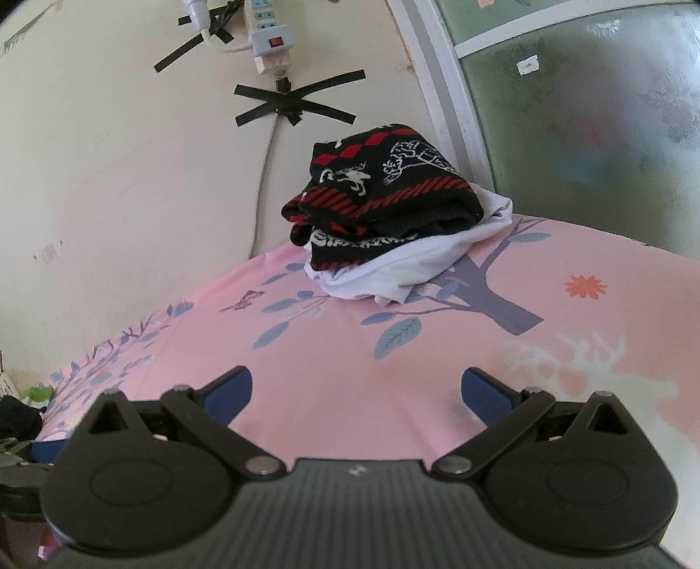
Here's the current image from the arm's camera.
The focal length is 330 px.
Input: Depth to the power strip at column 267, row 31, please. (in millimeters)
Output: 353 millimeters.
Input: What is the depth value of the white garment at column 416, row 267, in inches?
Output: 10.7 inches.
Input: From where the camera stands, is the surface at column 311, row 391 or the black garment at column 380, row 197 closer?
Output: The surface at column 311, row 391.
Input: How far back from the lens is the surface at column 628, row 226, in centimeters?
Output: 29.3 centimeters.
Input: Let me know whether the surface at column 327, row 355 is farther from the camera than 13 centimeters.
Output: Yep.
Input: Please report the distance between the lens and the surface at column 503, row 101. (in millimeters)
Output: 393 millimeters.
